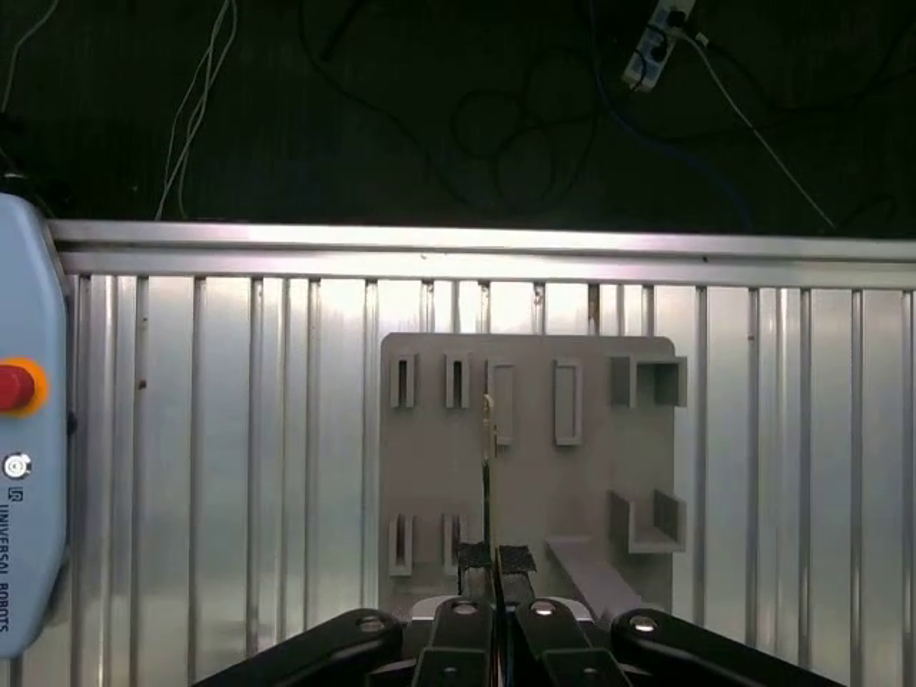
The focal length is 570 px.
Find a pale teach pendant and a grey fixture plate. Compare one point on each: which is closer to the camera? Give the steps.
Pale teach pendant: pixel (29, 503), depth ≈ 35.3 cm
Grey fixture plate: pixel (530, 485), depth ≈ 39.6 cm
Compare the depths: 35.3 < 39.6
Answer: pale teach pendant
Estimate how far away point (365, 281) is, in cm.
40.3
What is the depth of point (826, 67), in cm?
129.3
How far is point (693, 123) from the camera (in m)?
1.27
